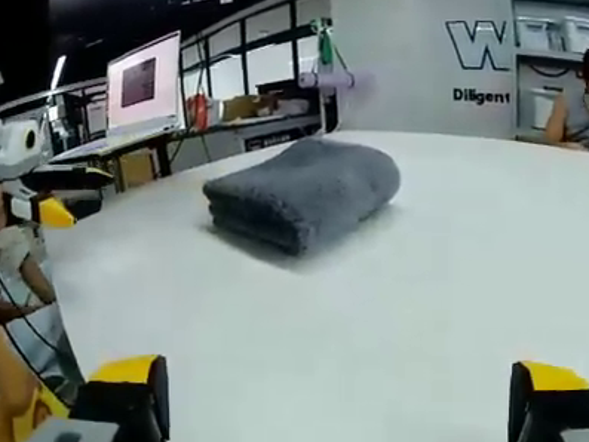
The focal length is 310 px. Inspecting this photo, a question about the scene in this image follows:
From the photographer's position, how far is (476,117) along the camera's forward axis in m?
2.130

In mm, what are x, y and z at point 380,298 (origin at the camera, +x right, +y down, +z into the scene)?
(66, 62, 233)

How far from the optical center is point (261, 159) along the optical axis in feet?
2.785

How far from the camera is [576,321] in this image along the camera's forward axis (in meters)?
0.150

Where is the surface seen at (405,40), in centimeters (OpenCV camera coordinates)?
(90.9, -156.5, 223.9)

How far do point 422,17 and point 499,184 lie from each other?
2441 millimetres

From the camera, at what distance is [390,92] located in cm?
249.3

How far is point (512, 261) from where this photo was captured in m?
0.241

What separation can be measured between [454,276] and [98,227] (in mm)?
561

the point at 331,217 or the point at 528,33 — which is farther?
the point at 528,33

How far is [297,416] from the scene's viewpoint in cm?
14.7

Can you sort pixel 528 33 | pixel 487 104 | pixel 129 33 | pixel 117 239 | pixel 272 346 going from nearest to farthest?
pixel 272 346
pixel 117 239
pixel 129 33
pixel 528 33
pixel 487 104

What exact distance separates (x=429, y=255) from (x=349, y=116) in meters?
2.725

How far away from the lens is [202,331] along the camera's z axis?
0.737 feet

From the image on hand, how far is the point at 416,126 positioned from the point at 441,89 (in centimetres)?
40.7

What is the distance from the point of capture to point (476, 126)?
2155 mm

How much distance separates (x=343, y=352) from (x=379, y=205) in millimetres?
228

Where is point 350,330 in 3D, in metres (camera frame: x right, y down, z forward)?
(0.038, 0.077, 0.208)

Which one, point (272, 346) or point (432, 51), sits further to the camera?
point (432, 51)

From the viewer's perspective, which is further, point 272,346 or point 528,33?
point 528,33

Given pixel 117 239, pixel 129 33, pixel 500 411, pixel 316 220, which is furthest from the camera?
pixel 129 33

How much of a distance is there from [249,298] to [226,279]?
0.147 feet

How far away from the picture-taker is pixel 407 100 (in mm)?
2438
